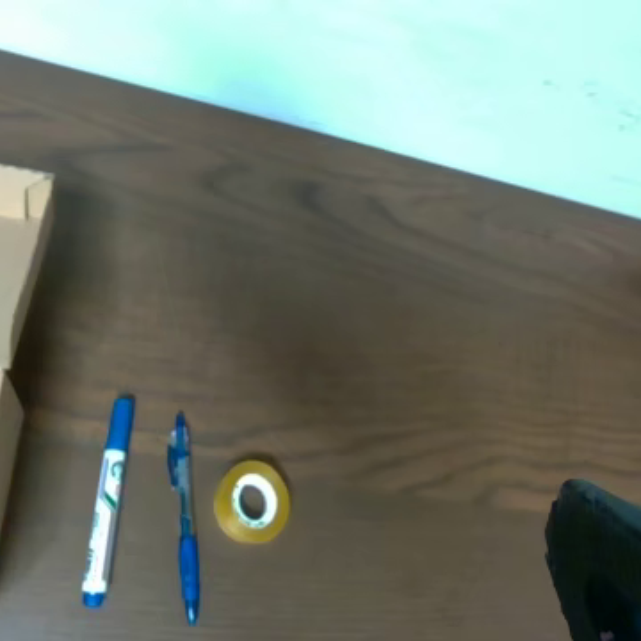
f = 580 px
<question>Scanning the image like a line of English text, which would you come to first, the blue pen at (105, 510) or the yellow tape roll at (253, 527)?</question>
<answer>the blue pen</answer>
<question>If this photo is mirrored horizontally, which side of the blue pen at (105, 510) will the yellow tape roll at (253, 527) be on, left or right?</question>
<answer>left</answer>
